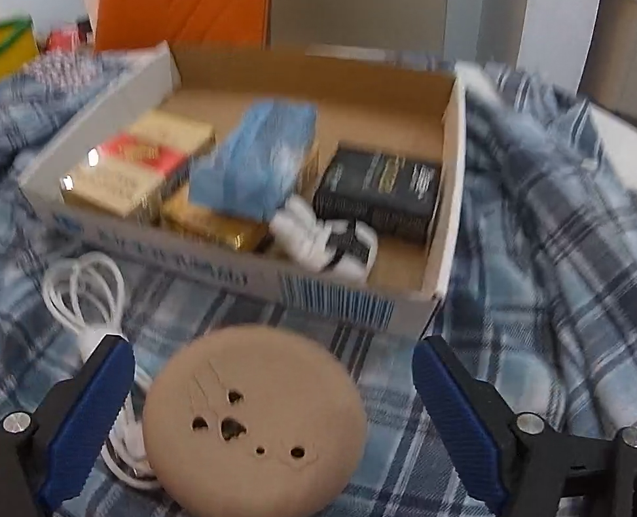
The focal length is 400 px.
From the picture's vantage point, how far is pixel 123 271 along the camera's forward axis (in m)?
0.198

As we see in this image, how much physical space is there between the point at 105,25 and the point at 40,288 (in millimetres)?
551

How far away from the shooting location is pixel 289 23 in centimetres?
91.8

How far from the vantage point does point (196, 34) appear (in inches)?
17.80

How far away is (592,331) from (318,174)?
0.178 m

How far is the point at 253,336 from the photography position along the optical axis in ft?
0.503

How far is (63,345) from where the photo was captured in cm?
16.7

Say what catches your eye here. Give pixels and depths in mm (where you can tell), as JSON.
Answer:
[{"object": "blue tissue pack", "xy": [257, 161], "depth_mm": 176}, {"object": "blue plaid shirt", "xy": [535, 207], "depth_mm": 198}, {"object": "red-and-gold carton", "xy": [137, 161], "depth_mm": 206}, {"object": "cardboard box", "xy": [447, 195]}, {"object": "gold packet", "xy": [207, 223], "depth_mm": 193}, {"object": "coiled white cable", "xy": [87, 292]}]

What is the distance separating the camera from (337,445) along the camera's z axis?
0.421 feet

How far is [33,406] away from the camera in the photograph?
0.471 ft

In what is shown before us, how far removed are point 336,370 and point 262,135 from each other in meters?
0.112

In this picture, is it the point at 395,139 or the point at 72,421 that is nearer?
the point at 72,421

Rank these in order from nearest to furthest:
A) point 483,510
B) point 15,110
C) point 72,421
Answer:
point 72,421, point 483,510, point 15,110

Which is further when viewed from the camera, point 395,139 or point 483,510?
point 395,139

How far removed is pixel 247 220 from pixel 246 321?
0.162 ft

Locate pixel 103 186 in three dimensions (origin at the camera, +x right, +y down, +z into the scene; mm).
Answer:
(-115, -38, 191)

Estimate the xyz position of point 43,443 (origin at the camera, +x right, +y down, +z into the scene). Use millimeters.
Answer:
(-53, 39, 60)

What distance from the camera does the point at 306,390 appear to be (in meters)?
0.141
